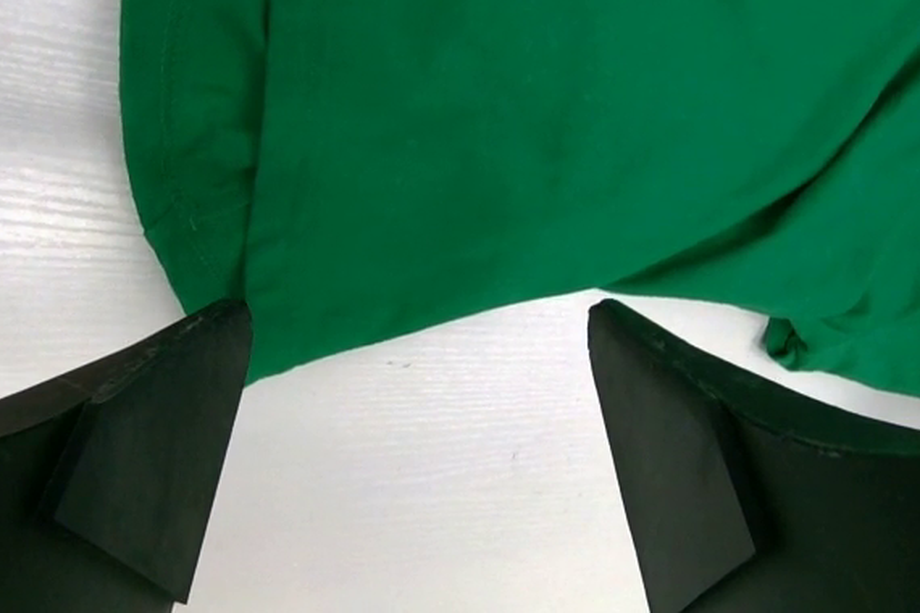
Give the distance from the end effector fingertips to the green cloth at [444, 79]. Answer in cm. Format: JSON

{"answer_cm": 9}

